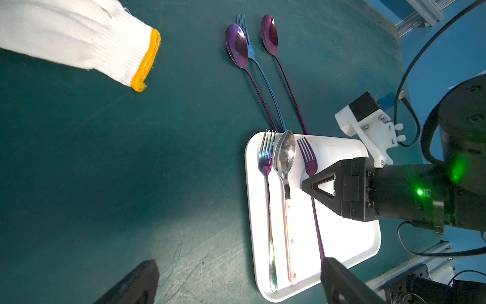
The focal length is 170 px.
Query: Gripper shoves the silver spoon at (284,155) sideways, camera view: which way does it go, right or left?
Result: right
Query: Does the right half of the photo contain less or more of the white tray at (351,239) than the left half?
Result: more
